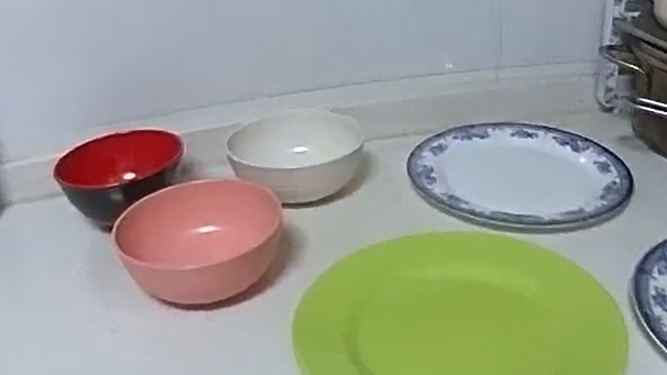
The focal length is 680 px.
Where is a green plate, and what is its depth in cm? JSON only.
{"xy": [460, 343], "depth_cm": 43.9}
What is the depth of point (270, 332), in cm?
46.6
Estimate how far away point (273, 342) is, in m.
0.458
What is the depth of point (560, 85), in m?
0.760
